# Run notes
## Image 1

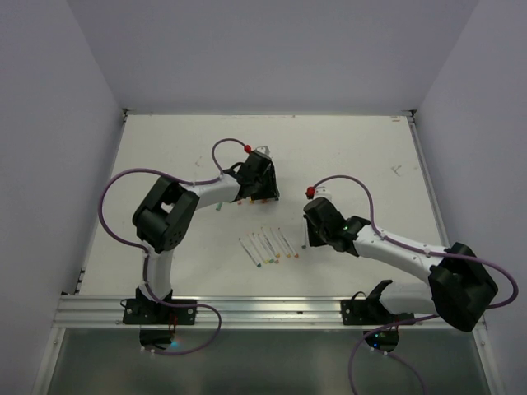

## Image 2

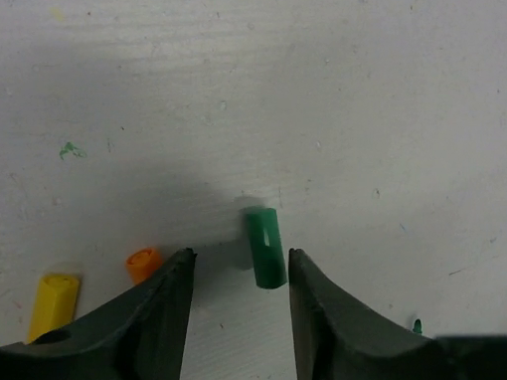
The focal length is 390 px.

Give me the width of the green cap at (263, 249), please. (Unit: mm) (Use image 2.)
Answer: 13 mm
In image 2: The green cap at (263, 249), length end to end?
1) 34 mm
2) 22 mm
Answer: 1
